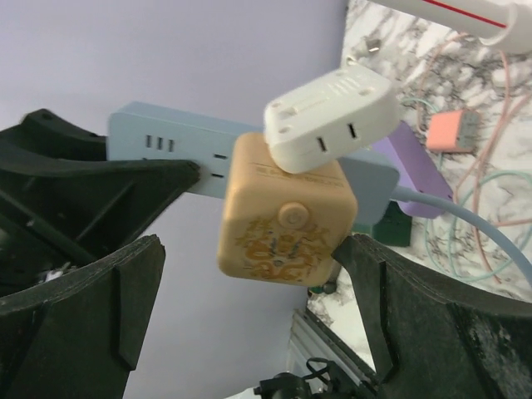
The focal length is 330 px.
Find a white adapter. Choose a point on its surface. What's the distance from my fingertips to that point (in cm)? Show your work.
Where the fingertips would meet: pixel (254, 244), depth ≈ 14.9 cm
White adapter: pixel (335, 115), depth ≈ 12.3 cm
Ahead = object depth - fingertip depth = 12.3 - 14.9 = -2.6 cm
Right of the fingertips ≈ 3.1 cm
Down from the fingertips ≈ -5.2 cm
Straight-line distance = √(ahead² + right² + down²) = √((-2.6)² + 3.1² + (-5.2)²) = 6.6 cm
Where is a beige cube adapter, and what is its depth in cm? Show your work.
Position in the image: (285, 222)
Opposite edges: (225, 201), (353, 221)
Size in the image = √((353 - 225)² + (221 - 201)²) = 130 px
Actual size ≈ 5.5 cm
Depth = focal length · actual size / size in the image = 330 · 5.5 / 130 = 14.0 cm
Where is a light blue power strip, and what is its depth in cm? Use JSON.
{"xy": [145, 130], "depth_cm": 18.1}
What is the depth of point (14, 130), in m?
0.209
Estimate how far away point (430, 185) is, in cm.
35.1
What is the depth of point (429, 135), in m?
0.365
